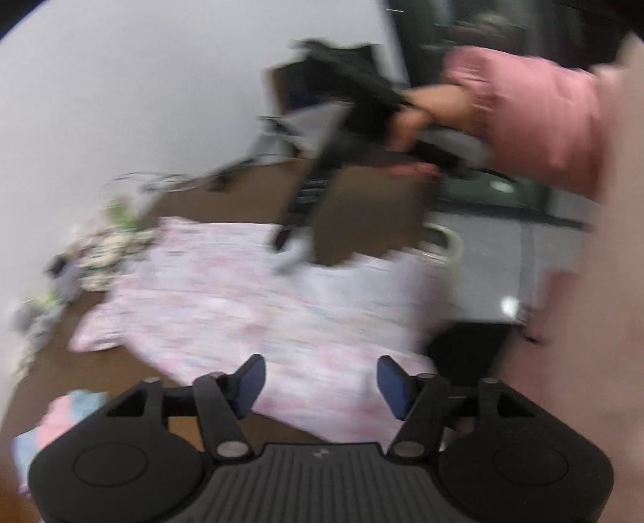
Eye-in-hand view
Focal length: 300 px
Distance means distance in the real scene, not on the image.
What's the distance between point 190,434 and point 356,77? 13.2 inches
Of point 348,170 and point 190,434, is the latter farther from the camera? no
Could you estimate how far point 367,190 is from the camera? 16.0 inches
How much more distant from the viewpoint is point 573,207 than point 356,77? 35.9 inches
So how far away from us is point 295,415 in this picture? 8.7 inches
